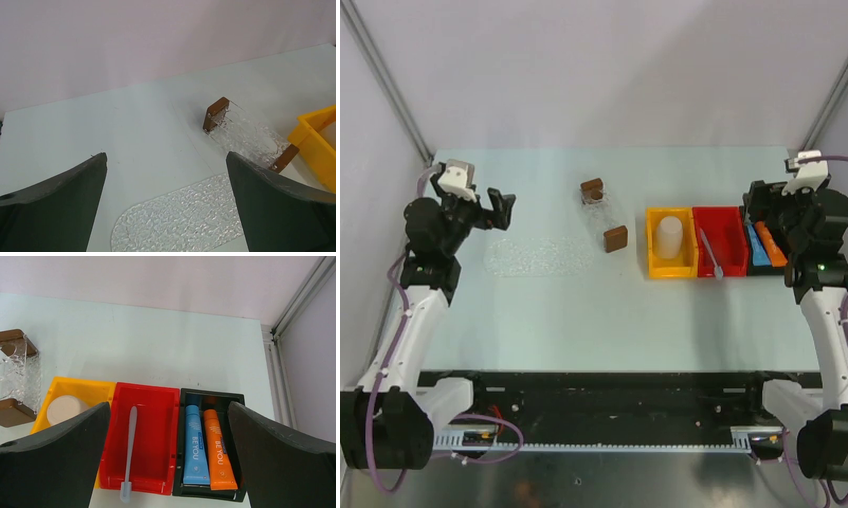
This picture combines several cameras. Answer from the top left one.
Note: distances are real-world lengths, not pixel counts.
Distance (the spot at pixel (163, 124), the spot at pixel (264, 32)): 42.9 centimeters
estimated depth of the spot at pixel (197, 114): 54.2 centimeters
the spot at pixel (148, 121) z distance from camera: 52.3 centimeters
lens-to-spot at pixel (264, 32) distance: 62.2 centimeters
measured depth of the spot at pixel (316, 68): 67.3 centimeters
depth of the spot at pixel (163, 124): 51.9 centimeters
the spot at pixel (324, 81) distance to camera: 63.6 centimeters
